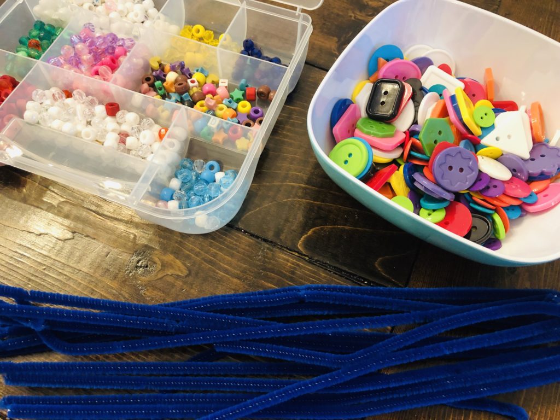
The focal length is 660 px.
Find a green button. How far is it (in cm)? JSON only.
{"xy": [350, 156], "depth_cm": 36.7}
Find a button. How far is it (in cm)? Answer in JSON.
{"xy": [455, 169], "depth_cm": 35.7}
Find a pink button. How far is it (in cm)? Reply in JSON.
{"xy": [382, 141], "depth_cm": 37.3}
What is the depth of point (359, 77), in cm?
39.9
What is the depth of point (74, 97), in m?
0.419
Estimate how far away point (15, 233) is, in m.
0.390
